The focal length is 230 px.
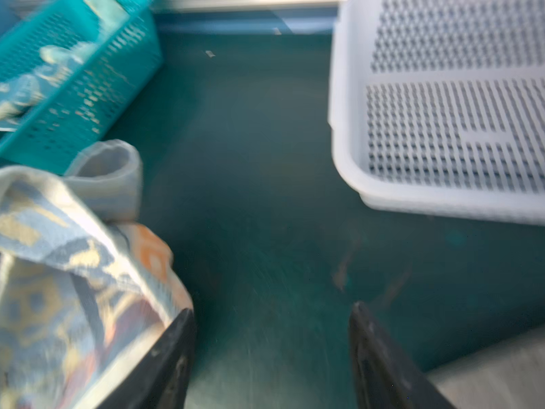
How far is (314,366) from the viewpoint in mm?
219

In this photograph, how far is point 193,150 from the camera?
340 mm

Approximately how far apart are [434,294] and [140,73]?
53.2 cm

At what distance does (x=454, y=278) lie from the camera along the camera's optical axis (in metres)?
0.229

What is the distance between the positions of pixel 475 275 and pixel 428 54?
0.839ft

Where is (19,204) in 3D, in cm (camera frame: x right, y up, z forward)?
(-12.2, 0.0, 10.4)

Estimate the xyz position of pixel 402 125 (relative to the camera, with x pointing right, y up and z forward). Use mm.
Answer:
(164, 95, 294)

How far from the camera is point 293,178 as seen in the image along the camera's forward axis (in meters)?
0.294

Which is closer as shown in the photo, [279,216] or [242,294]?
[242,294]

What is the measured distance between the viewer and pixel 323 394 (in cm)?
21.1

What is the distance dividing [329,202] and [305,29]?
0.325 m

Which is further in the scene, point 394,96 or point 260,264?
point 394,96

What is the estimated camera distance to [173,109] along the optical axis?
38.3 cm

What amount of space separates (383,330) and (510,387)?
6.87 inches

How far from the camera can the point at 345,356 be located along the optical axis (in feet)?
0.718

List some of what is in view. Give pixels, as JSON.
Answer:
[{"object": "cloth", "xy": [49, 283]}]

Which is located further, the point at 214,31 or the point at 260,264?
the point at 214,31

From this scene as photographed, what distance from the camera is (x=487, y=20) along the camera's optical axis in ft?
0.864
